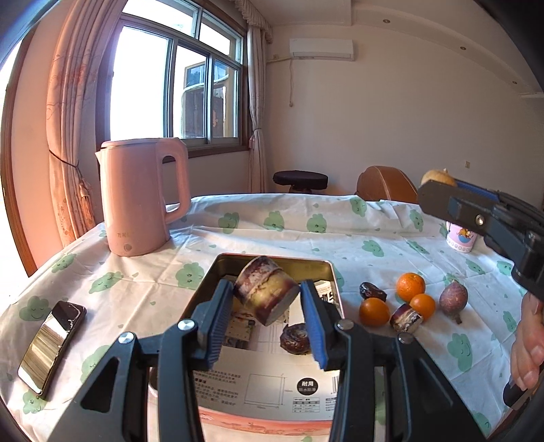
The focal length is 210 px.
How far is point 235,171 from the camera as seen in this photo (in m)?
2.123

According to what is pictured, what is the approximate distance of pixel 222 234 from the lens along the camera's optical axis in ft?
1.342

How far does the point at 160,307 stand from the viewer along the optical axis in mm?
226

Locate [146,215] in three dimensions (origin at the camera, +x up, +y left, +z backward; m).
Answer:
(0.031, 0.219, -0.334)

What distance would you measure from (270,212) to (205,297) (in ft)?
0.873

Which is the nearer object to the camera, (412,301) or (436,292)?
(412,301)

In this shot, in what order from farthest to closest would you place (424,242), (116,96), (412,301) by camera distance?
(116,96), (424,242), (412,301)

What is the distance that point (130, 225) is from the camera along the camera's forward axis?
318 millimetres

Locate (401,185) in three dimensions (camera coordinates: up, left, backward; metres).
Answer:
(0.336, -0.958, -1.216)

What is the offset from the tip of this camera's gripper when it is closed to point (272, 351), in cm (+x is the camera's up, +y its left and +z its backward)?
(-8.3, -0.7, -5.2)

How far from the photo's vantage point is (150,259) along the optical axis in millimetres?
329

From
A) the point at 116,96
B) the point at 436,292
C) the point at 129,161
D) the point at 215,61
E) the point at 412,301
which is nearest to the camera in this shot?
the point at 412,301

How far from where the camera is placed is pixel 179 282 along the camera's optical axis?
276mm

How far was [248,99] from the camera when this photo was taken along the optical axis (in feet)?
6.683

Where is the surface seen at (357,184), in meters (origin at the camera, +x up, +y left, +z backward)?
(0.529, -1.007, -2.085)

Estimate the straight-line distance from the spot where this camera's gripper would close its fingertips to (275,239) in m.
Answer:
0.272

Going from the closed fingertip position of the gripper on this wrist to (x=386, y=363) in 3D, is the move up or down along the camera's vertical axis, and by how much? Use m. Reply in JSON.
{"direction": "down", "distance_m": 0.017}

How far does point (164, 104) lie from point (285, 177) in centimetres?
136.6

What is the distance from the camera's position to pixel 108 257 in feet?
1.040

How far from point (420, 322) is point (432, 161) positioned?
272.8 centimetres

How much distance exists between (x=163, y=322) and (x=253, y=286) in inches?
6.55

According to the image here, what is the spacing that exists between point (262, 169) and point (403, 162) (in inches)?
69.10

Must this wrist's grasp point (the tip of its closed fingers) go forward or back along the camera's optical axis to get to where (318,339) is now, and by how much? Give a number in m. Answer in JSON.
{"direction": "back", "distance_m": 0.056}

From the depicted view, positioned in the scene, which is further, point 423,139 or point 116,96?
point 423,139

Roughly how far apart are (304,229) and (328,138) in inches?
88.23

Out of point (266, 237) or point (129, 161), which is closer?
point (129, 161)

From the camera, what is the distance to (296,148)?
242.2 centimetres
